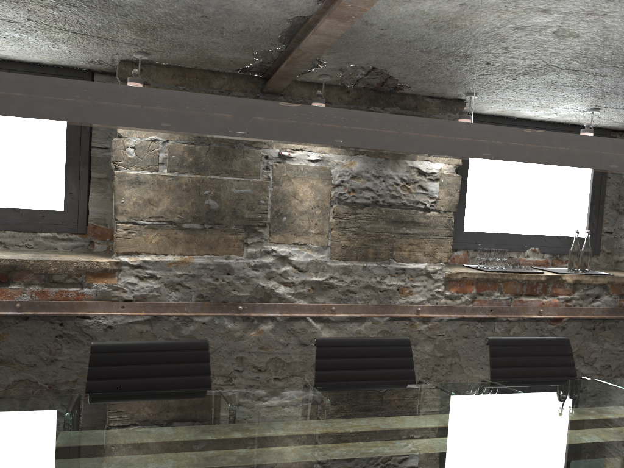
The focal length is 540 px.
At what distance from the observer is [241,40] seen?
2402 mm

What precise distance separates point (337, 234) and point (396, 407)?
140 centimetres

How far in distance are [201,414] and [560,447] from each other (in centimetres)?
119

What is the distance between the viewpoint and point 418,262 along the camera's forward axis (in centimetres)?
340

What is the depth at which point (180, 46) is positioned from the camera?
2553 millimetres

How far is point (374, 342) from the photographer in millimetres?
2529

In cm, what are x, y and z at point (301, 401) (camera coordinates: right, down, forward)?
(-4, 63, 202)

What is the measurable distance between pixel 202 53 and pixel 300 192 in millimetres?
953

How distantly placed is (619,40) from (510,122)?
72.0 inches

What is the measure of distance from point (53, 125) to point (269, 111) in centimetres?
214

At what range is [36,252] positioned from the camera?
10.1 ft

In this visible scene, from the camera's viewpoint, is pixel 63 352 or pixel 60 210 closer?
pixel 63 352

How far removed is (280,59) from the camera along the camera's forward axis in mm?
2663

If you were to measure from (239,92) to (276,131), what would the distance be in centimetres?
158

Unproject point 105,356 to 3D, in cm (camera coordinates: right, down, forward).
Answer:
(-83, 49, 216)

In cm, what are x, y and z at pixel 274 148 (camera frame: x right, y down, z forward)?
(-22, -49, 312)

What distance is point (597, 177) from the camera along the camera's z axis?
4124 millimetres

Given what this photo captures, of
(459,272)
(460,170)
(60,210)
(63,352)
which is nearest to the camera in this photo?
(63,352)

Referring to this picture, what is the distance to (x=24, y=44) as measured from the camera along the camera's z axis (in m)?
2.70

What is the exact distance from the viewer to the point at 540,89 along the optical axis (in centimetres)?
297

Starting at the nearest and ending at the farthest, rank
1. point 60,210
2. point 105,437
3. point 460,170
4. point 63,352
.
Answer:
1. point 105,437
2. point 63,352
3. point 60,210
4. point 460,170

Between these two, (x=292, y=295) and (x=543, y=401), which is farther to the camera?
(x=292, y=295)

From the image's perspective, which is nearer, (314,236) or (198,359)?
(198,359)
